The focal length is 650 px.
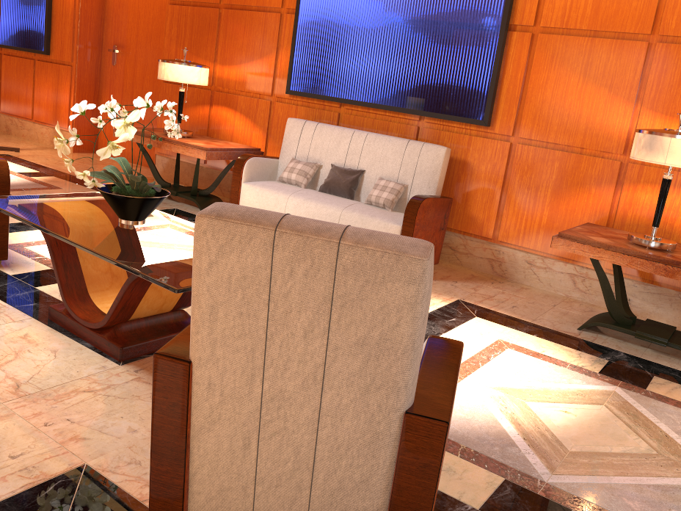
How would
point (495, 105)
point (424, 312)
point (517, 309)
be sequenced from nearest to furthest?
point (424, 312), point (517, 309), point (495, 105)

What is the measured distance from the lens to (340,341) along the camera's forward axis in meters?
1.47

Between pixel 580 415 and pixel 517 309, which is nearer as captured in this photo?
pixel 580 415

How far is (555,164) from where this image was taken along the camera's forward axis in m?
4.68

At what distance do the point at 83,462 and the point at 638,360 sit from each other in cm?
298

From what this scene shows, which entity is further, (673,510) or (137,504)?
(673,510)

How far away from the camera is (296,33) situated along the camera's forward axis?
5.77m

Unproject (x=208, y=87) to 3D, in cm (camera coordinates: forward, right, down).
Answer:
(658, -134, -172)

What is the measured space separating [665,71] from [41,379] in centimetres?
404

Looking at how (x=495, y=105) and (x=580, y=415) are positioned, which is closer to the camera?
(x=580, y=415)

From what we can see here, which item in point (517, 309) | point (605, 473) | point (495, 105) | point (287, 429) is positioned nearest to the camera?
point (287, 429)

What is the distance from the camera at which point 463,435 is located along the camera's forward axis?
8.51 ft

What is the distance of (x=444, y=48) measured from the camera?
4995 millimetres

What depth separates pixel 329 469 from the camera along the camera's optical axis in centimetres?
160

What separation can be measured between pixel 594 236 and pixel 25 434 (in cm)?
320

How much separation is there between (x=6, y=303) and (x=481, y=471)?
238cm

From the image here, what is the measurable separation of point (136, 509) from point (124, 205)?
150cm

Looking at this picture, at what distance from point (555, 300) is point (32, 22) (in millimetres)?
7138

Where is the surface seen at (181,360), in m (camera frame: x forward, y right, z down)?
(1.60, -0.39, 0.25)

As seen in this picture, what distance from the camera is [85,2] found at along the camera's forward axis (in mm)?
7661

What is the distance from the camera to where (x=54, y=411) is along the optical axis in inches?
92.6

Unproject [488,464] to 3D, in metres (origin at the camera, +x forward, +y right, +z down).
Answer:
(2.41, 0.54, 0.77)

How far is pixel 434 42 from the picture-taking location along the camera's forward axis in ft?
16.5
